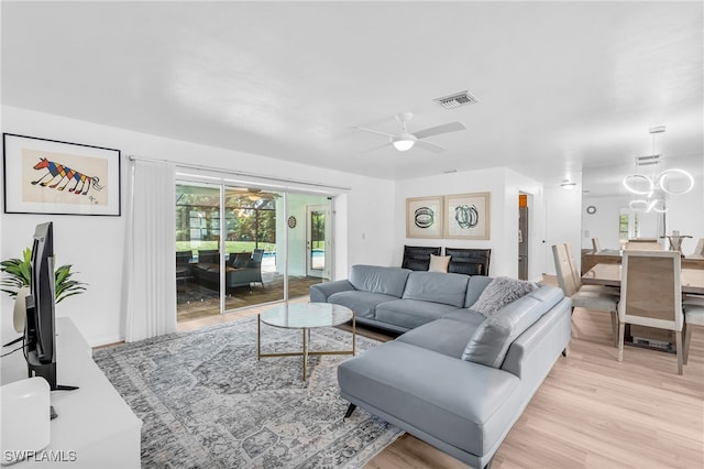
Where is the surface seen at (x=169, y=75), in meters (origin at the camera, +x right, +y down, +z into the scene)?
(-1.37, -1.20, 2.45)

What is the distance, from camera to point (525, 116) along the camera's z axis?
3.30m

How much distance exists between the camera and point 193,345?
11.9 ft

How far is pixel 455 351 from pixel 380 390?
0.80 meters

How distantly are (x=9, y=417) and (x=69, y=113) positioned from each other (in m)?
3.48

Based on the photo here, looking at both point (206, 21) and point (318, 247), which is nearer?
point (206, 21)

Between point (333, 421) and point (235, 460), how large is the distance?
2.11 feet

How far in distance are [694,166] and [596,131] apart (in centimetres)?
248

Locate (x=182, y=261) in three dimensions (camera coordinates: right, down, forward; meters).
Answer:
(-2.44, 0.39, 4.68)

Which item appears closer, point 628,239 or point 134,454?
point 134,454

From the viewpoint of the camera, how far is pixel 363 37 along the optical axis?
198 cm

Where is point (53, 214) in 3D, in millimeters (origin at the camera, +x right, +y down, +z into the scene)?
(-3037, -207, 3316)

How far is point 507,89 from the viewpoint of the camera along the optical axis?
8.79 ft

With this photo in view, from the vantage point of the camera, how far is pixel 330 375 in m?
2.88

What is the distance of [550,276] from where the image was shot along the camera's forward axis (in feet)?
27.4

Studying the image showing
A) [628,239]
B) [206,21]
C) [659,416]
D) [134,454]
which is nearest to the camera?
[134,454]

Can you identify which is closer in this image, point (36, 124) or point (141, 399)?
point (141, 399)

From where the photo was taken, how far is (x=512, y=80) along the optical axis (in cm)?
253

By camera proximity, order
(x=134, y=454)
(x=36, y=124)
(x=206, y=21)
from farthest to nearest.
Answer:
(x=36, y=124) → (x=206, y=21) → (x=134, y=454)

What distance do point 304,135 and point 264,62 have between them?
1.76 metres

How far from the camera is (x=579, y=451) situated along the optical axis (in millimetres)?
1920

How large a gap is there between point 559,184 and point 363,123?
657cm

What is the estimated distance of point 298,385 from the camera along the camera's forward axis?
2.70 m
